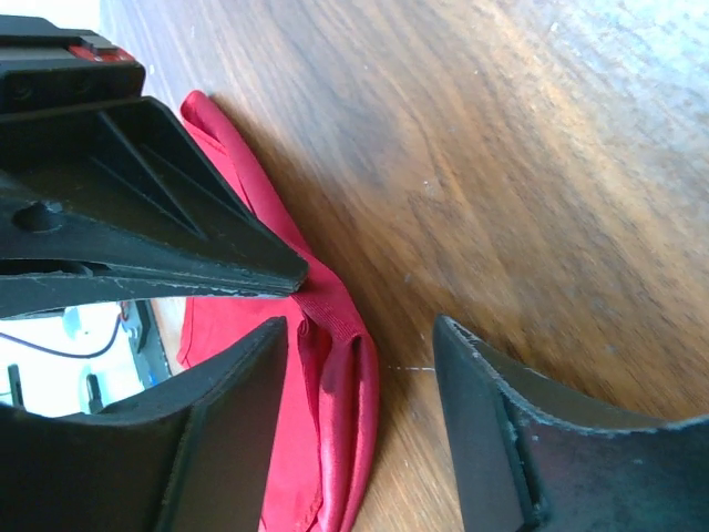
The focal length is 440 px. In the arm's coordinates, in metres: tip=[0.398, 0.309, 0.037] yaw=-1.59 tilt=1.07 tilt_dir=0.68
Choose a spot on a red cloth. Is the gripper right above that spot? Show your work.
Red cloth: pixel (324, 446)
Where the gripper would land: (409, 314)
Error right in the picture ≈ -0.029 m
Error up in the picture ≈ -0.059 m
Picture right, in the arm's axes = (cos(yaw), sin(yaw)) = (cos(-1.59), sin(-1.59)) = (-0.019, -1.000)
Picture up, in the arm's axes = (-sin(yaw), cos(yaw)) = (1.000, -0.019)
Move = error right × picture right + error up × picture up = -0.029 × (-0.019, -1.000) + (-0.059) × (1.000, -0.019) = (-0.058, 0.030) m
New position = tip + move = (0.398, 0.309) + (-0.058, 0.030) = (0.340, 0.339) m
Distance to move = √((-0.058)² + 0.030²) = 0.065 m
Lined up (within 0.02 m)? 0.065 ≥ 0.02, so no
